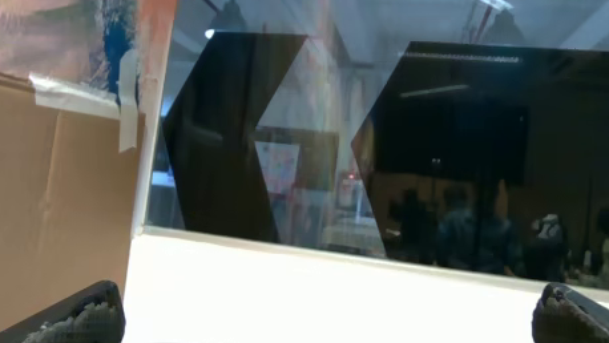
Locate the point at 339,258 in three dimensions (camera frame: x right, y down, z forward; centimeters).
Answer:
(6.8, 16.4, 82.2)

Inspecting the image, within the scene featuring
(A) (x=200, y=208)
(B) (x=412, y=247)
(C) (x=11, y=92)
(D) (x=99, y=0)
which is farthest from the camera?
(A) (x=200, y=208)

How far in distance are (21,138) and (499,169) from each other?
76.5 cm

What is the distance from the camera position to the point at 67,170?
700 millimetres

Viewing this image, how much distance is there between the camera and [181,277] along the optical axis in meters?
0.870

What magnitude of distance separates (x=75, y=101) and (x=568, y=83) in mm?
842

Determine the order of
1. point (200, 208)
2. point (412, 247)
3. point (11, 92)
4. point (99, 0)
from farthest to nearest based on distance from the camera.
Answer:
point (200, 208), point (412, 247), point (99, 0), point (11, 92)

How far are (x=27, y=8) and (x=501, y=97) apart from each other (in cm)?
76.7

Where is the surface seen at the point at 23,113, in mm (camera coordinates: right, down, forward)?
(-389, -81, 611)

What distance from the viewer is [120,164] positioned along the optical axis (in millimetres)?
819

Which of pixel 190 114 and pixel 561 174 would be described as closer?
pixel 561 174

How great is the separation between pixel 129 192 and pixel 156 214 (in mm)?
87

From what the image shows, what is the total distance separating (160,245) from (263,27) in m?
0.485

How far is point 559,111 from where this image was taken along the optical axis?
2.454 feet

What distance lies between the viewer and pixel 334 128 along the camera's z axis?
83.6 centimetres

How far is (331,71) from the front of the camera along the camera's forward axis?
2.739 feet

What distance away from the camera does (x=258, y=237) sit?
0.876 meters

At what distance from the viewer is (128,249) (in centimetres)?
87.5

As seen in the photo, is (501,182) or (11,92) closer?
(11,92)

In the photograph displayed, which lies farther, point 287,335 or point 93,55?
point 287,335

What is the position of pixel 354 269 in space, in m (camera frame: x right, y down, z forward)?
(0.093, 0.179, 0.797)

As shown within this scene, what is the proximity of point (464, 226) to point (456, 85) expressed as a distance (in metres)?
0.261

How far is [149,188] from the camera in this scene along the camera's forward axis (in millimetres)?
911
